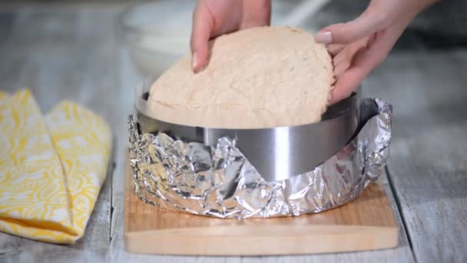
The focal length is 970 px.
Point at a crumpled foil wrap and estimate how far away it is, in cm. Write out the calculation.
Location: (244, 184)
Edge pixels: (134, 179), (385, 163)
Span in the image = √((385 - 134)² + (179 - 163)²) = 252 px
Physical span ≈ 20.8 cm
Distance from the camera = focal length · physical span / span in the image = 970 · 20.8 / 252 = 80.1 cm
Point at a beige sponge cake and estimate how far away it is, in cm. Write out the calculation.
Location: (249, 82)
Edge pixels: (149, 101), (332, 67)
Span in the image = √((332 - 149)² + (101 - 67)²) = 186 px
Physical span ≈ 15.7 cm
Distance from the camera = focal length · physical span / span in the image = 970 · 15.7 / 186 = 81.9 cm
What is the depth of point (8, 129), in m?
1.014
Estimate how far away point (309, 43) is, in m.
0.851
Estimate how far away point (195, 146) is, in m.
0.786
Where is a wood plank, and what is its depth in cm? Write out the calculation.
Location: (269, 233)
Edge pixels: (126, 231), (398, 228)
Span in the image = √((398 - 126)² + (231 - 228)²) = 272 px
Physical span ≈ 22.0 cm
Distance from the camera = focal length · physical span / span in the image = 970 · 22.0 / 272 = 78.5 cm
